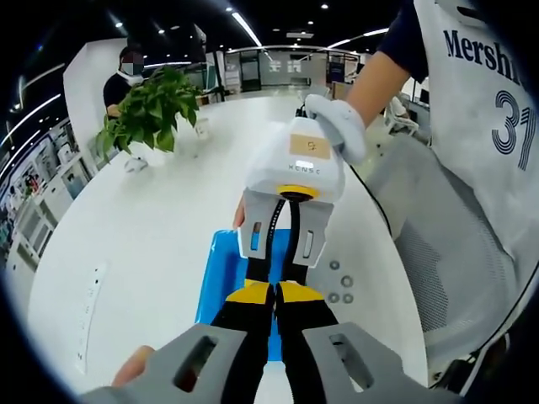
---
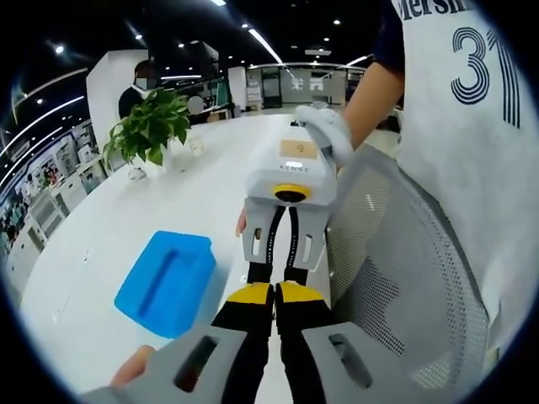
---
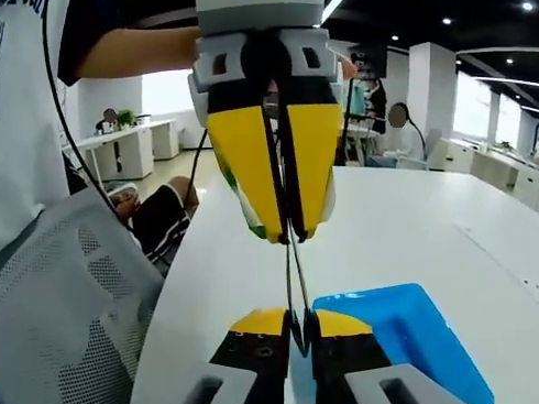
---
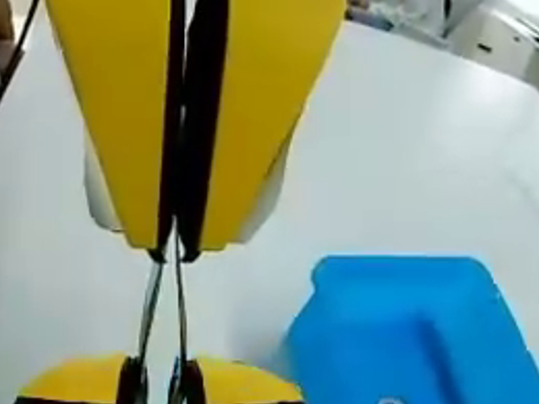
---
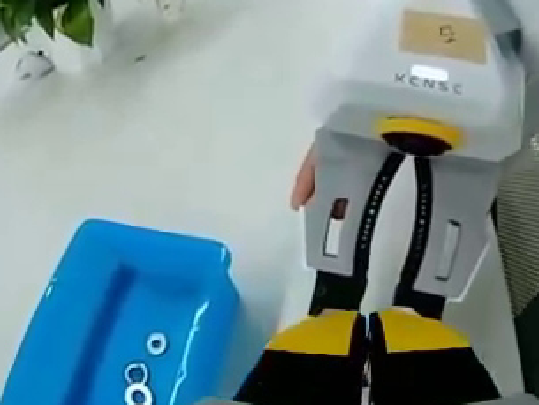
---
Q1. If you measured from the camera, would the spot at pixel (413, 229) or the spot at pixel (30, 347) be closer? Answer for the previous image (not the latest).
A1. The spot at pixel (30, 347)

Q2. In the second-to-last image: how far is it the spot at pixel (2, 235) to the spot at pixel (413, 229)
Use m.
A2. 0.293 m

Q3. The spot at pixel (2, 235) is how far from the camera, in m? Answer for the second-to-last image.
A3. 0.205 m

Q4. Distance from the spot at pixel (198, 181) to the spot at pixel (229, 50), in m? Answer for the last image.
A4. 0.281 m

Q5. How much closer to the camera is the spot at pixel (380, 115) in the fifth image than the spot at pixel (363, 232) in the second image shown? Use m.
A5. 0.175 m

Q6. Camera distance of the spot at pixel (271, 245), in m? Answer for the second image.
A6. 0.169 m

